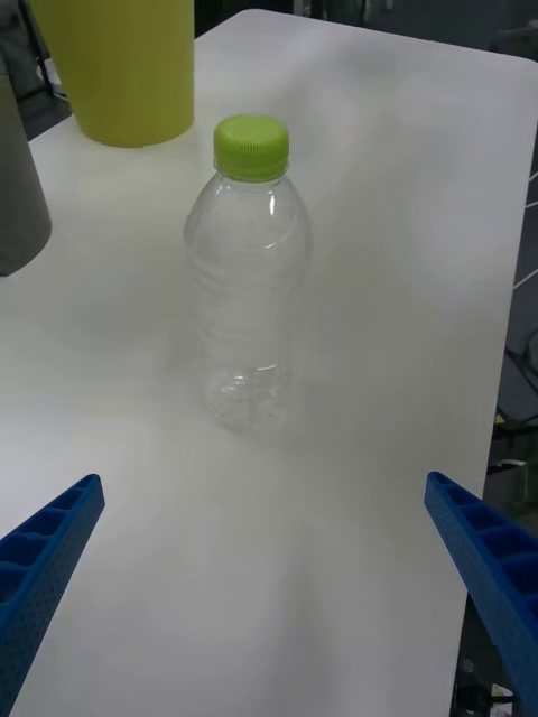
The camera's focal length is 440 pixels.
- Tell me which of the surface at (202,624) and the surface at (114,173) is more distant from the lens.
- The surface at (114,173).
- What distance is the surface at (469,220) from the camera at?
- 49.8 centimeters.
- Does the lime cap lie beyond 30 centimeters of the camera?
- Nope.
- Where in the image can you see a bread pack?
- Not in this picture.
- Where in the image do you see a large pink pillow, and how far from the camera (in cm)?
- No large pink pillow in view.
